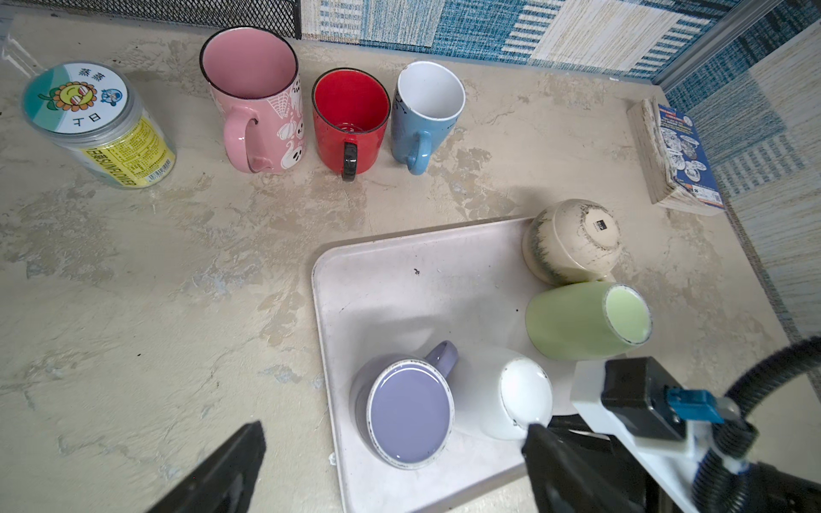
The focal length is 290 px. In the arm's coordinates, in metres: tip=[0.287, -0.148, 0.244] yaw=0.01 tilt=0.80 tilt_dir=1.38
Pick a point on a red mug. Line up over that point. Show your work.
Red mug: pixel (352, 100)
Going straight down, the gripper lands at: (347, 368)
Gap right in the image: about -0.009 m
Gap up in the image: about 0.303 m
Image right, in the arm's axes = (cos(yaw), sin(yaw)) = (cos(0.01), sin(0.01)) = (1.000, 0.010)
Image up, in the arm's axes = (-sin(yaw), cos(yaw)) = (-0.010, 1.000)
Move = gap right * image right + gap up * image up = -0.009 * (1.000, 0.010) + 0.303 * (-0.010, 1.000) = (-0.012, 0.303) m
New position = tip + move = (0.287, -0.148) + (-0.012, 0.303) = (0.275, 0.155) m
Length of the move = sqrt((-0.012)^2 + 0.303^2) = 0.303 m
Lined up already (within 0.02 m)? 0.303 >= 0.02, so no
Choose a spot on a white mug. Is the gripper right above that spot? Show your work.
White mug: pixel (500, 383)
Going straight down, the gripper lands at: (347, 368)
Gap right in the image: about 0.116 m
Gap up in the image: about -0.007 m
Image right, in the arm's axes = (cos(yaw), sin(yaw)) = (cos(0.01), sin(0.01)) = (1.000, 0.010)
Image up, in the arm's axes = (-sin(yaw), cos(yaw)) = (-0.010, 1.000)
Move = gap right * image right + gap up * image up = 0.116 * (1.000, 0.010) + (-0.007) * (-0.010, 1.000) = (0.116, -0.006) m
New position = tip + move = (0.287, -0.148) + (0.116, -0.006) = (0.403, -0.154) m
Length of the move = sqrt(0.116^2 + (-0.006)^2) = 0.116 m
Lined up (within 0.02 m)? 0.116 >= 0.02, so no
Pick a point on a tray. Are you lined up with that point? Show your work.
Tray: pixel (406, 293)
Going straight down, the gripper lands at: (347, 368)
Gap right in the image: about 0.068 m
Gap up in the image: about 0.079 m
Image right, in the arm's axes = (cos(yaw), sin(yaw)) = (cos(0.01), sin(0.01)) = (1.000, 0.010)
Image up, in the arm's axes = (-sin(yaw), cos(yaw)) = (-0.010, 1.000)
Move = gap right * image right + gap up * image up = 0.068 * (1.000, 0.010) + 0.079 * (-0.010, 1.000) = (0.067, 0.080) m
New position = tip + move = (0.287, -0.148) + (0.067, 0.080) = (0.354, -0.068) m
Length of the move = sqrt(0.067^2 + 0.080^2) = 0.104 m
Lined up (within 0.02 m)? 0.104 >= 0.02, so no
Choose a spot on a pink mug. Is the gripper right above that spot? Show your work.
Pink mug: pixel (249, 65)
Going straight down, the gripper lands at: (347, 368)
Gap right in the image: about -0.121 m
Gap up in the image: about 0.292 m
Image right, in the arm's axes = (cos(yaw), sin(yaw)) = (cos(0.01), sin(0.01)) = (1.000, 0.010)
Image up, in the arm's axes = (-sin(yaw), cos(yaw)) = (-0.010, 1.000)
Move = gap right * image right + gap up * image up = -0.121 * (1.000, 0.010) + 0.292 * (-0.010, 1.000) = (-0.124, 0.291) m
New position = tip + move = (0.287, -0.148) + (-0.124, 0.291) = (0.163, 0.143) m
Length of the move = sqrt((-0.124)^2 + 0.291^2) = 0.316 m
Lined up (within 0.02 m)? 0.316 >= 0.02, so no
